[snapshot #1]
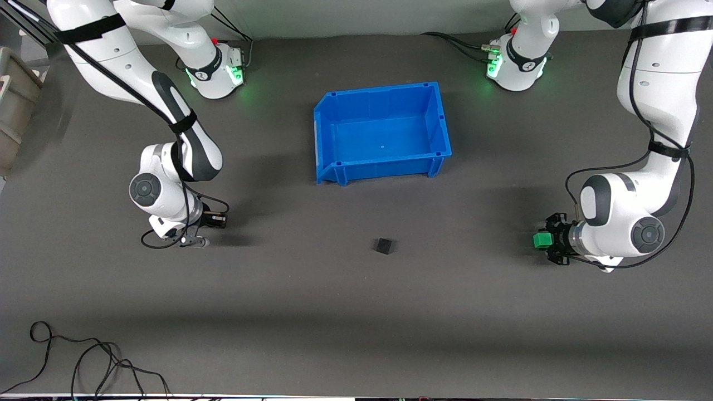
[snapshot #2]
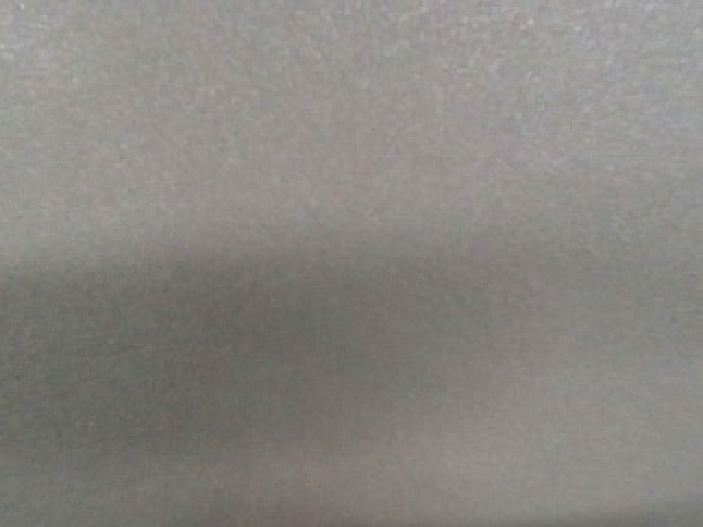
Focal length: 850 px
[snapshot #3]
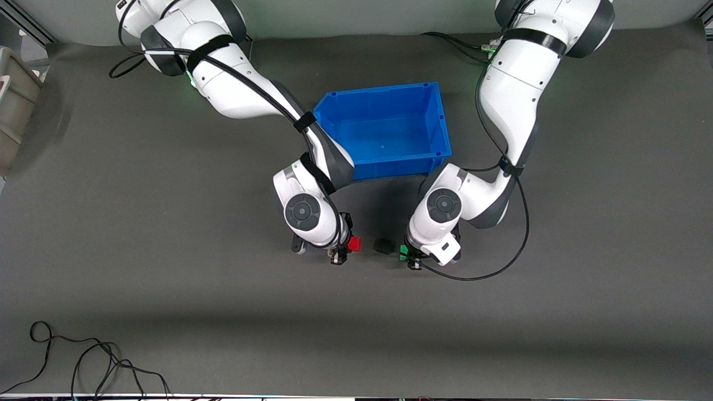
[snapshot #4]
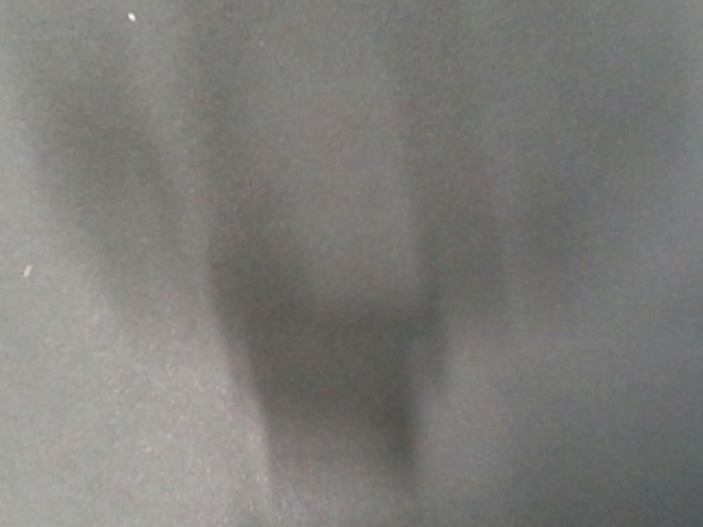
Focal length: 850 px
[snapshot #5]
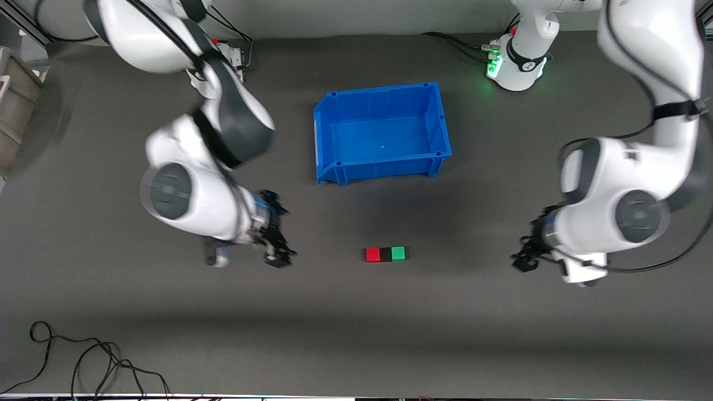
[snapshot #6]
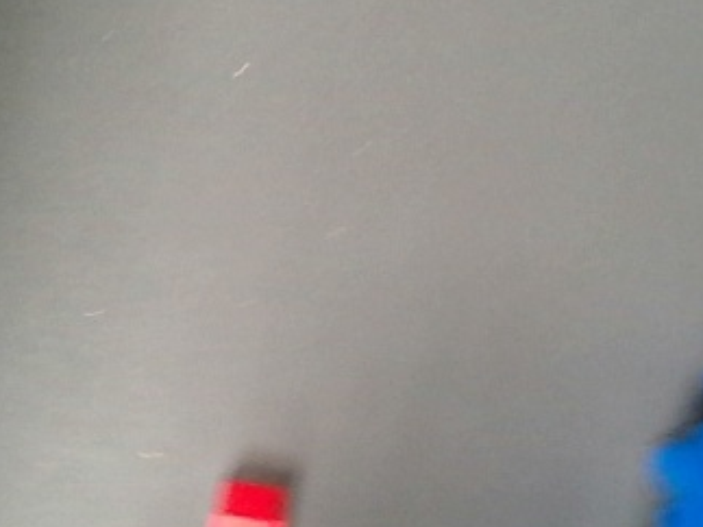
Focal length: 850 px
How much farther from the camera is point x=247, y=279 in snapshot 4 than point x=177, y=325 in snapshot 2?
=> 49 mm
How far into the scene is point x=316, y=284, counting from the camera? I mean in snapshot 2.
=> 140 mm
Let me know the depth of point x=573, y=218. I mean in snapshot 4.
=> 194 mm
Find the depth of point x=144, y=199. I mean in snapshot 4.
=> 184 mm
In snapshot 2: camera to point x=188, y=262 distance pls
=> 139 mm
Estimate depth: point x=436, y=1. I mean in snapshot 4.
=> 180 mm
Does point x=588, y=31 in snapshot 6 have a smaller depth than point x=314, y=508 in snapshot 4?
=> no
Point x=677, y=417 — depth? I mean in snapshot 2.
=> 146 mm
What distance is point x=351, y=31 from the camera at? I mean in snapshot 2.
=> 134 mm
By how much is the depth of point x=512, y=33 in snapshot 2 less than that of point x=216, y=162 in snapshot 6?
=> 291 mm
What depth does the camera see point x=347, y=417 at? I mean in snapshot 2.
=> 144 mm
